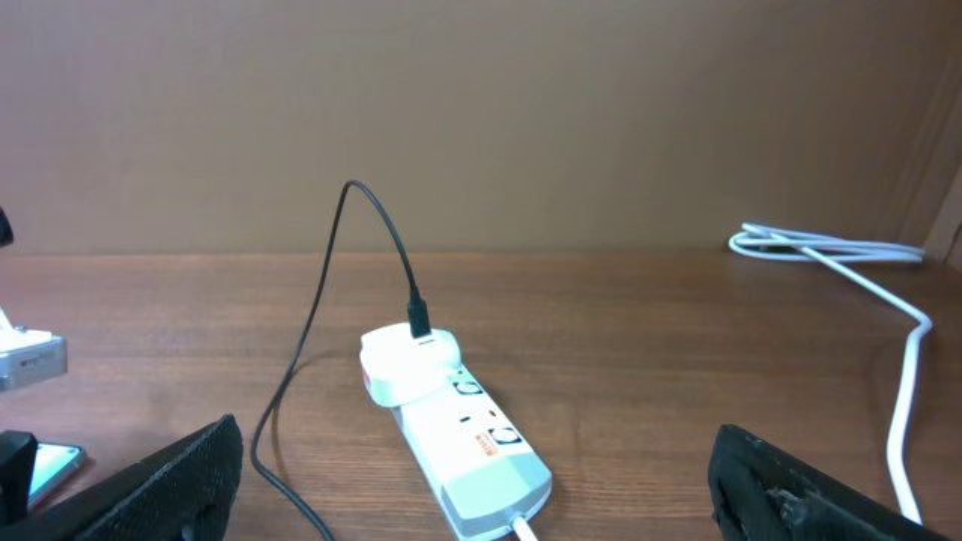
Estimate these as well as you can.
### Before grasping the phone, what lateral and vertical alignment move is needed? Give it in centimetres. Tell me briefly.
You'd go 28.0 cm to the left and 17.8 cm down.

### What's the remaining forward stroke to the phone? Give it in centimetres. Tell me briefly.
16.6 cm along the approach axis.

